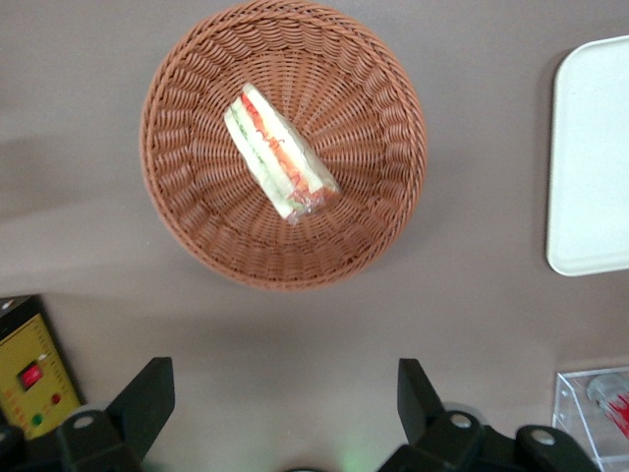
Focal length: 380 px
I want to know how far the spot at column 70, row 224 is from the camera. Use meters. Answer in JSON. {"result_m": 0.48}
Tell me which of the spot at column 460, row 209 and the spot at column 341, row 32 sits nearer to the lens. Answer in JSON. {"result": "spot at column 341, row 32"}
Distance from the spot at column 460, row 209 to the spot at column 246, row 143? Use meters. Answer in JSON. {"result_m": 0.27}
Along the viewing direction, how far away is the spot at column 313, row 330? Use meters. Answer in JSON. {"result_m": 0.52}
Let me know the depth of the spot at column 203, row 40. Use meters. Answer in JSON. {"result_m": 0.35}
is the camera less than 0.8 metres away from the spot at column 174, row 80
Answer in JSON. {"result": true}
